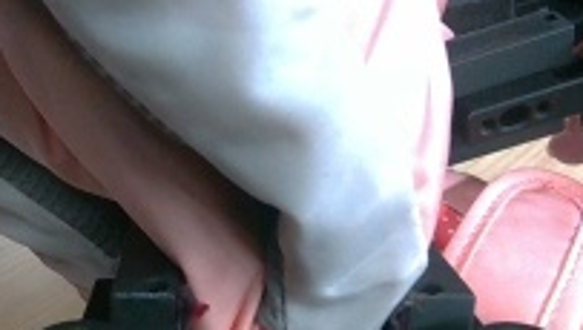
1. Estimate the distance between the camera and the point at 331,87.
6.6 centimetres
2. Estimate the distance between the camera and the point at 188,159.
7.9 centimetres
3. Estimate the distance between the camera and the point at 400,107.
7.8 centimetres
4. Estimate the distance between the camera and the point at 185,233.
7.9 centimetres
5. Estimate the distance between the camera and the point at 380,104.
7.1 centimetres
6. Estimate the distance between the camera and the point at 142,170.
7.7 centimetres
